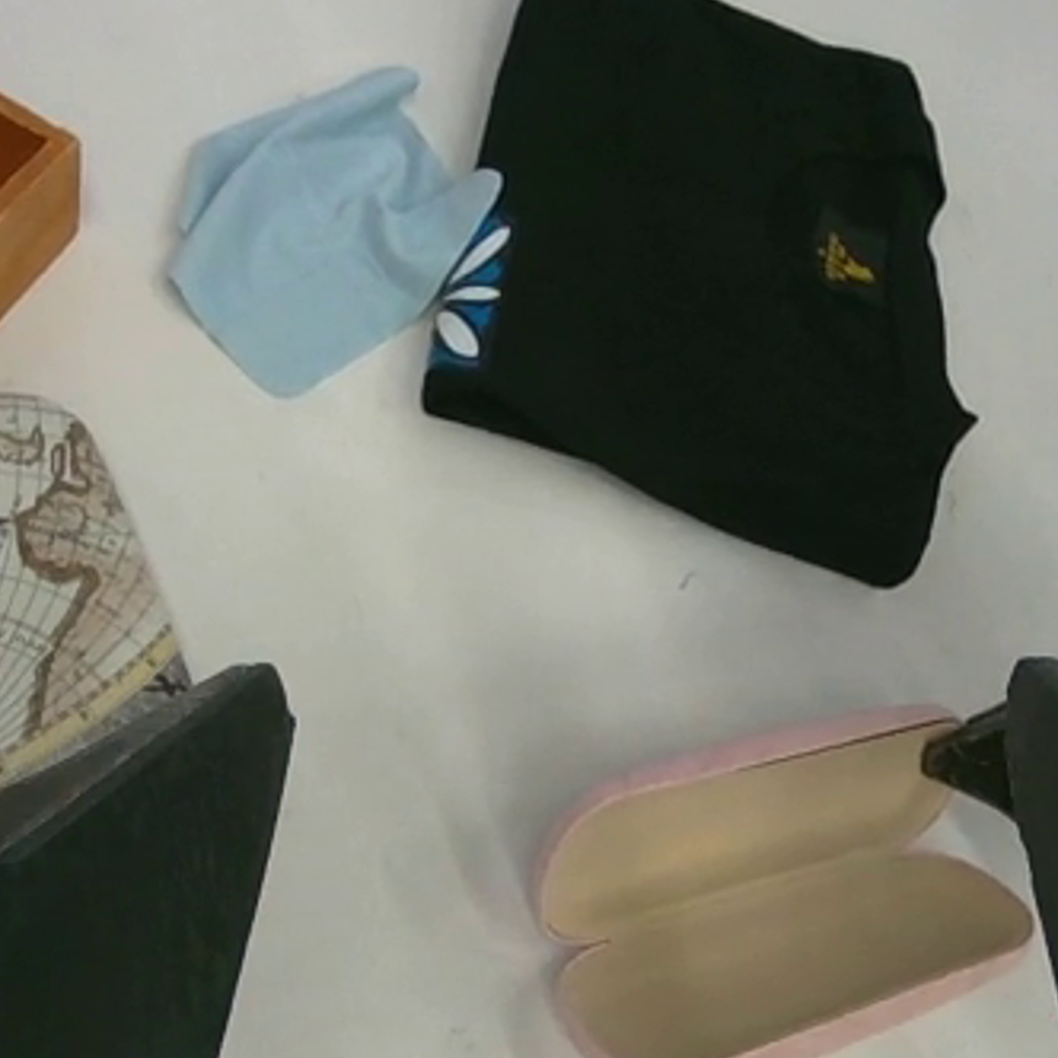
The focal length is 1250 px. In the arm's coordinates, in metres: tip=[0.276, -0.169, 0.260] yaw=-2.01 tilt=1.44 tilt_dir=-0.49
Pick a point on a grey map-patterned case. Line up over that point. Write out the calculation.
Grey map-patterned case: at (36, 607)
Where the gripper would land: (316, 1025)
Offset right in the image ≈ -0.093 m
Offset up in the image ≈ 0.094 m
Image right, in the arm's axes = (cos(yaw), sin(yaw)) = (cos(-2.01), sin(-2.01)) = (-0.425, -0.905)
Image up, in the arm's axes = (-sin(yaw), cos(yaw)) = (0.905, -0.425)
Move = offset right × image right + offset up × image up = -0.093 × (-0.425, -0.905) + 0.094 × (0.905, -0.425) = (0.125, 0.044) m
Goal = tip + move = (0.276, -0.169) + (0.125, 0.044) = (0.401, -0.125) m
Length of the move = √(0.125² + 0.044²) = 0.133 m
Lined up before the move (within 0.02 m)? 0.133 ≥ 0.02, so no
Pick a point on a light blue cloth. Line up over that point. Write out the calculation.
Light blue cloth: at (326, 218)
Where the gripper would land: (316, 1025)
Offset right in the image ≈ -0.037 m
Offset up in the image ≈ 0.281 m
Image right, in the arm's axes = (cos(yaw), sin(yaw)) = (cos(-2.01), sin(-2.01)) = (-0.425, -0.905)
Image up, in the arm's axes = (-sin(yaw), cos(yaw)) = (0.905, -0.425)
Move = offset right × image right + offset up × image up = -0.037 × (-0.425, -0.905) + 0.281 × (0.905, -0.425) = (0.270, -0.086) m
Goal = tip + move = (0.276, -0.169) + (0.270, -0.086) = (0.546, -0.255) m
Length of the move = √(0.270² + (-0.086)²) = 0.283 m
Lined up before the move (within 0.02 m)? 0.283 ≥ 0.02, so no
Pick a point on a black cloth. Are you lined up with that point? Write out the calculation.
Black cloth: at (715, 323)
Where the gripper would land: (316, 1025)
Offset right in the image ≈ 0.117 m
Offset up in the image ≈ 0.267 m
Image right, in the arm's axes = (cos(yaw), sin(yaw)) = (cos(-2.01), sin(-2.01)) = (-0.425, -0.905)
Image up, in the arm's axes = (-sin(yaw), cos(yaw)) = (0.905, -0.425)
Move = offset right × image right + offset up × image up = 0.117 × (-0.425, -0.905) + 0.267 × (0.905, -0.425) = (0.192, -0.219) m
Goal = tip + move = (0.276, -0.169) + (0.192, -0.219) = (0.468, -0.388) m
Length of the move = √(0.192² + (-0.219)²) = 0.291 m
Lined up (within 0.02 m)? 0.291 ≥ 0.02, so no
